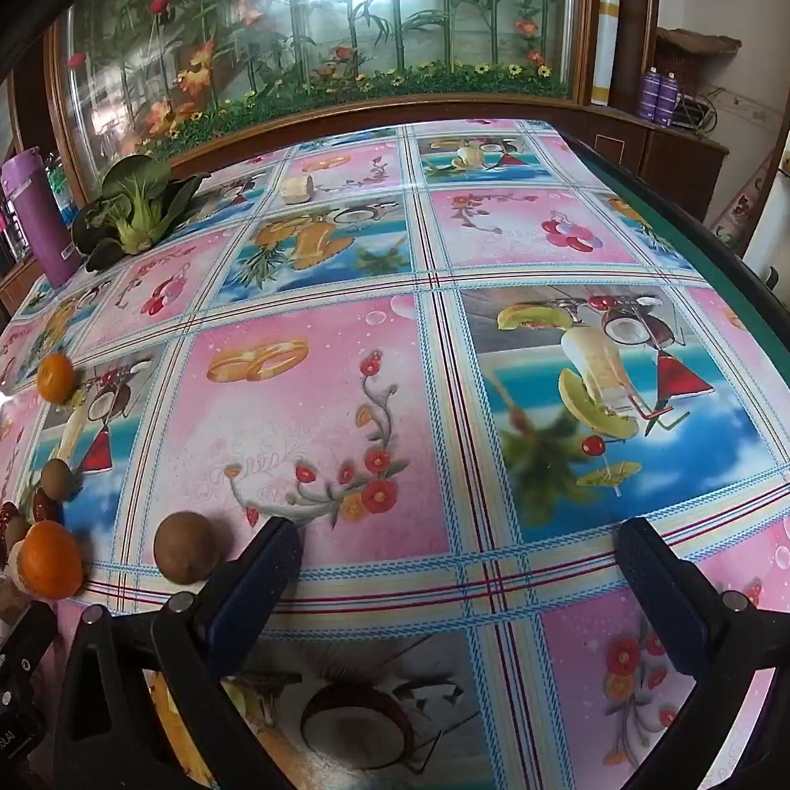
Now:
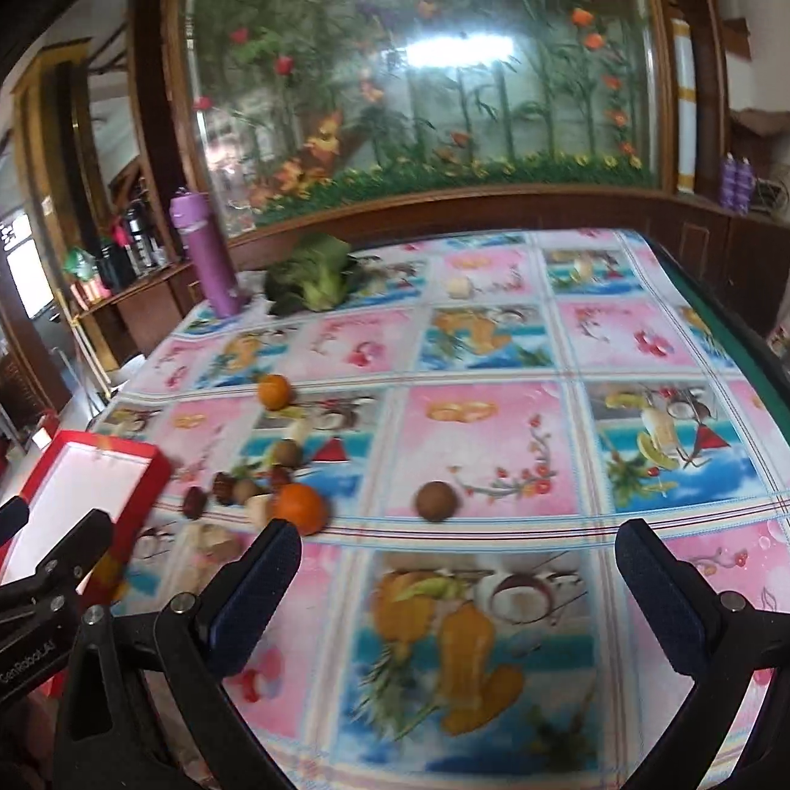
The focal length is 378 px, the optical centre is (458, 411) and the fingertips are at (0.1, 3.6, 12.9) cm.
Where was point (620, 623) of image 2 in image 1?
[545, 764]
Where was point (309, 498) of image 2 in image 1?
[54, 543]
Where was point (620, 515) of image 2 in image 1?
[536, 547]
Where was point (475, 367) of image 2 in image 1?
[291, 288]
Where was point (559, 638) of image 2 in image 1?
out of view
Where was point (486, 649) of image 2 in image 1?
out of view
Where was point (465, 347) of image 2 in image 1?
[284, 262]
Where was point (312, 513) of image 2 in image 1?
[57, 568]
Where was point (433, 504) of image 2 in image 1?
[173, 555]
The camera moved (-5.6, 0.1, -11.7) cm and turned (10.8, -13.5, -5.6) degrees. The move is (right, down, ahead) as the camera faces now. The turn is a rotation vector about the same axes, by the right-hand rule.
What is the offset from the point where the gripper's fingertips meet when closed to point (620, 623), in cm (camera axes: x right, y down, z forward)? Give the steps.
In image 1: (545, 764)
Lens distortion: too large to triangulate
Depth ~ 16.0 cm
Right of the camera ~ 8.4 cm
Down from the camera ~ 11.0 cm
Offset = (right, down, depth) - fingertips = (8.4, 11.0, 16.0) - (0.1, 3.6, 12.9) = (8.3, 7.4, 3.1) cm
Between the fingers? no
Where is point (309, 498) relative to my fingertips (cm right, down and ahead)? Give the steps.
In image 1: (54, 543)
Lens distortion: too large to triangulate
Depth ~ 21.3 cm
Right of the camera ~ -9.1 cm
Down from the camera ~ 5.3 cm
Offset = (right, down, depth) - fingertips = (-9.1, 5.3, 21.3) - (0.1, 3.6, 12.9) = (-9.2, 1.7, 8.4) cm
Between the fingers? no
